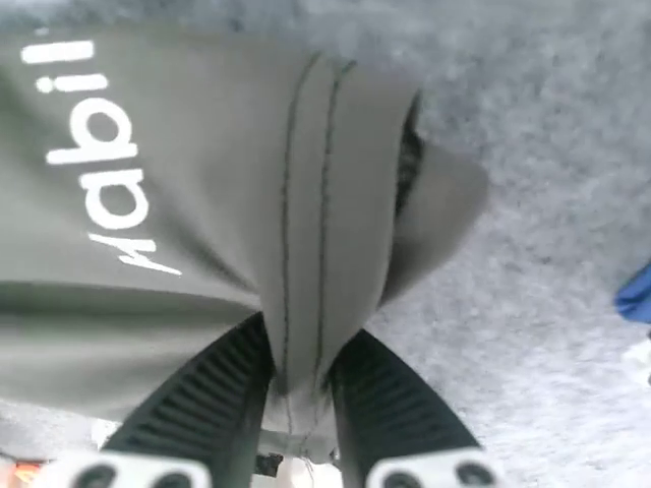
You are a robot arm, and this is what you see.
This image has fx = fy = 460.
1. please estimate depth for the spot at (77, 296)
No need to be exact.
Estimated at 0.15 metres.
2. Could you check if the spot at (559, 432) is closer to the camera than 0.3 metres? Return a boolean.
true
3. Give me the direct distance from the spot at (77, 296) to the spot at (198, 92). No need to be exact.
That's roughly 0.09 metres.
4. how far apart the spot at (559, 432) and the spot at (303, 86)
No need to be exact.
roughly 0.18 metres
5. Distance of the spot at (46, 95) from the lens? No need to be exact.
The depth is 0.10 metres.
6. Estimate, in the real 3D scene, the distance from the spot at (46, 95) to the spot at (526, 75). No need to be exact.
Straight line: 0.10 metres.
